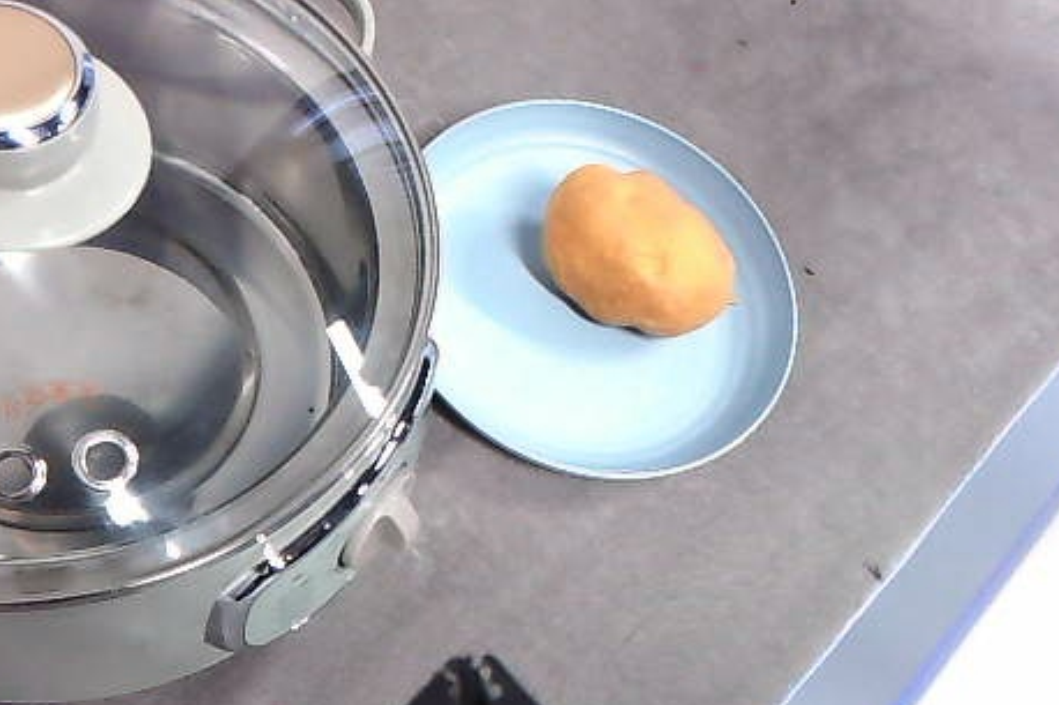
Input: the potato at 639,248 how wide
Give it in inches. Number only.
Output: 2.6
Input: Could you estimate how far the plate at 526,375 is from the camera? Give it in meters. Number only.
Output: 0.482
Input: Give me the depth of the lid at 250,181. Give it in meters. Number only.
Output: 0.409
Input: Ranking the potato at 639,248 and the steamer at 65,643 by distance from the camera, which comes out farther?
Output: potato
